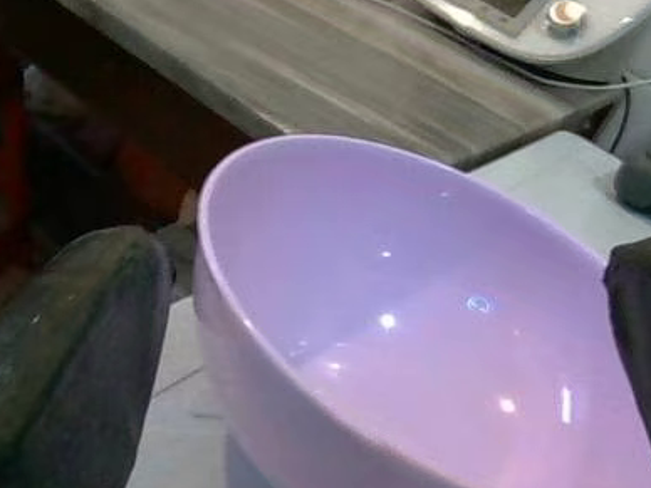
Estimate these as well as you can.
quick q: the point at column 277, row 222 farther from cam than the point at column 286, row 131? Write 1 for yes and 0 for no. 0
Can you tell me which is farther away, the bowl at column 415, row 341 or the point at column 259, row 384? bowl at column 415, row 341
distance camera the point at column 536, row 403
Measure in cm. 21
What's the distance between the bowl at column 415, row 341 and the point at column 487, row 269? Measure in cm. 4
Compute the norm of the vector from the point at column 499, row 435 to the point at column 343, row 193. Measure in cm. 9
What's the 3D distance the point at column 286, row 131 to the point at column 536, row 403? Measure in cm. 21
